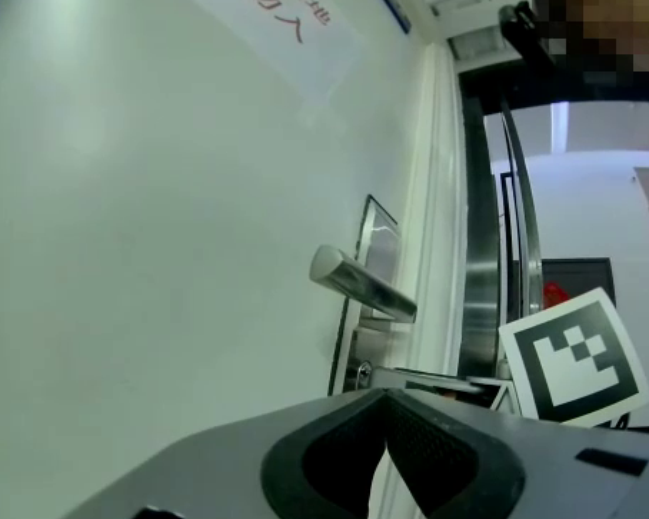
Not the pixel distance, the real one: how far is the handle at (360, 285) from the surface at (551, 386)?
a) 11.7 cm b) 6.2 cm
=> a
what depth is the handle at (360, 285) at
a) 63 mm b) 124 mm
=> b
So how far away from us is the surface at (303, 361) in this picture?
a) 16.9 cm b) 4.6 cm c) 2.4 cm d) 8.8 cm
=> a
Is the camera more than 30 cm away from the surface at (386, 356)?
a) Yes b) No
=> b
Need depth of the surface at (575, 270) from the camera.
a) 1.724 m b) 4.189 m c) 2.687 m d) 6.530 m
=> a
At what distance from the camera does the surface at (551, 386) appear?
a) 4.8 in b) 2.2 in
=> b
